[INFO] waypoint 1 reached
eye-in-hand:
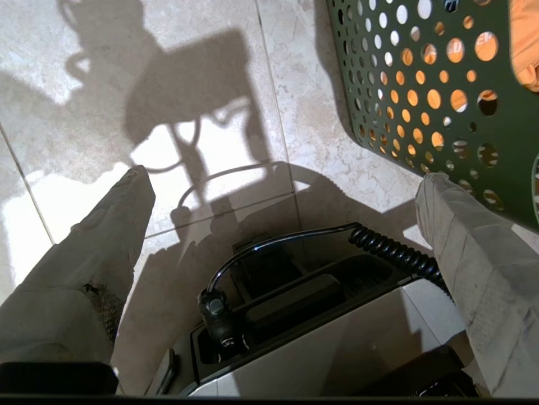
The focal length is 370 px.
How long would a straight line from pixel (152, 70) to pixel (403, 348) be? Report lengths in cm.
42.9
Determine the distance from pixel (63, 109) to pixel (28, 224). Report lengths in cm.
15.2
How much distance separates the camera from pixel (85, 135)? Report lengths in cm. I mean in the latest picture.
45.0
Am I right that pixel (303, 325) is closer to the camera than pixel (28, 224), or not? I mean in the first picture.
yep
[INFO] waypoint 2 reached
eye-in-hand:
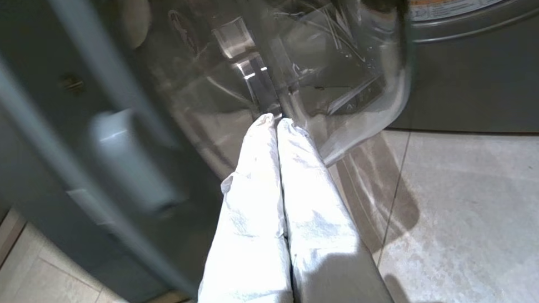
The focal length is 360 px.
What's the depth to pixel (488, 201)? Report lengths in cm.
69.0
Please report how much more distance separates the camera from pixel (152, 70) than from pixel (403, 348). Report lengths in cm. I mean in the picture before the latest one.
13.6
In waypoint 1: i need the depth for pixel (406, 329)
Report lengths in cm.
32.7
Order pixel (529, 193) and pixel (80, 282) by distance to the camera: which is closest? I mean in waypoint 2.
pixel (529, 193)
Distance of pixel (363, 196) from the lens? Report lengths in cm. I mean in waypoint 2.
78.3
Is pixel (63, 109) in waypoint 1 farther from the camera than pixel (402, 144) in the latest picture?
nope
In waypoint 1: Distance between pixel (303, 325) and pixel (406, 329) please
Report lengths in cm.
9.6
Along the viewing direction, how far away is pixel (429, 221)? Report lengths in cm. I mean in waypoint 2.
71.1
